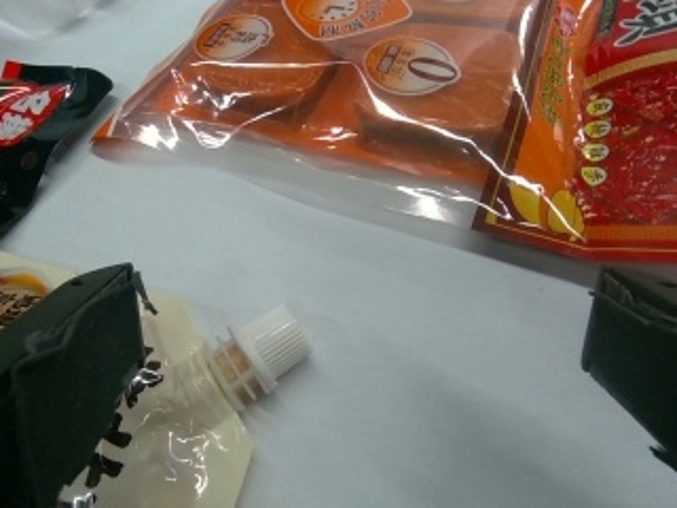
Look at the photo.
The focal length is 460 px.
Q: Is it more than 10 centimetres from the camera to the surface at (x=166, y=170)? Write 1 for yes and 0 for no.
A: 1
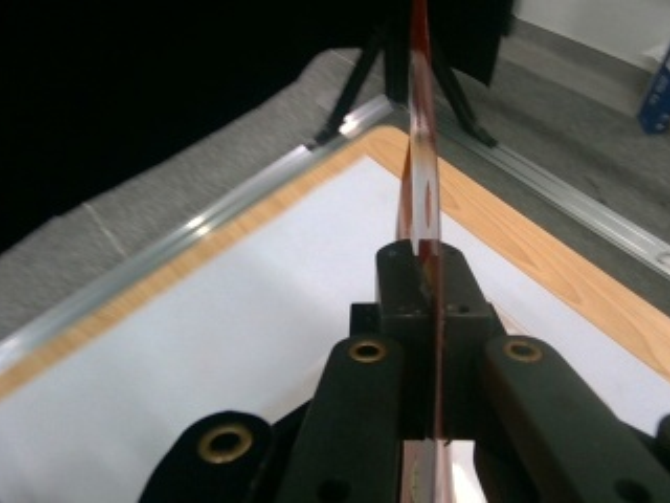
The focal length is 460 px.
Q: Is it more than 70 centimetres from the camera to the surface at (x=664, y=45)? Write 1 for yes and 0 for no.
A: 1
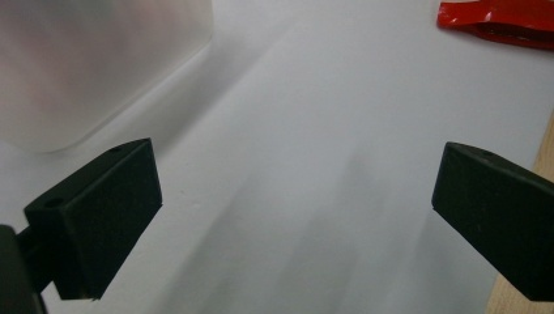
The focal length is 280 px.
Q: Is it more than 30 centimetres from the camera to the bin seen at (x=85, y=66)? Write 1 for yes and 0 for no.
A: 0
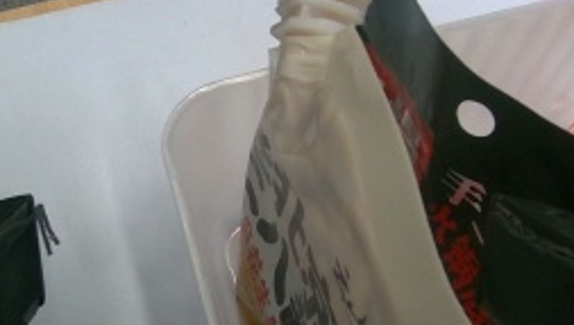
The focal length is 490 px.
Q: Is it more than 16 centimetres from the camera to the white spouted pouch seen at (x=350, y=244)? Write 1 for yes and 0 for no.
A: 0
